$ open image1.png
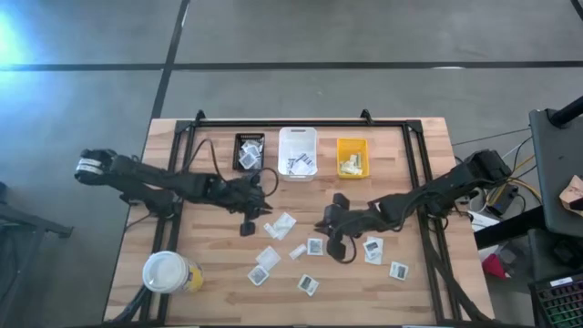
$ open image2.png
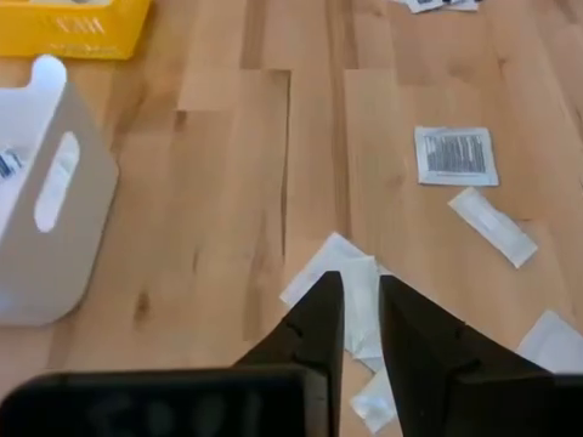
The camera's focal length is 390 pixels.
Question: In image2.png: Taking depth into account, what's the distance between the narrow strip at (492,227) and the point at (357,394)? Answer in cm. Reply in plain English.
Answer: approx 13.7 cm

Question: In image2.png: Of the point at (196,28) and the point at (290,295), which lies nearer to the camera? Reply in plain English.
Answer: The point at (290,295) is closer to the camera.

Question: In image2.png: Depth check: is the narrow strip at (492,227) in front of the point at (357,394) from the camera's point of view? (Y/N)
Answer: N.

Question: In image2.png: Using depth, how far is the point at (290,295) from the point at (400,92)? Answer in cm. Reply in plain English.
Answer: ~18.6 cm

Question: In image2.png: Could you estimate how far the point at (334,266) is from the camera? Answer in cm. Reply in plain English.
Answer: Approximately 24.4 cm.

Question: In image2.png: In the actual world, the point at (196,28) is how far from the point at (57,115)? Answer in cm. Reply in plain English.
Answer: It comes to 19.0 cm.

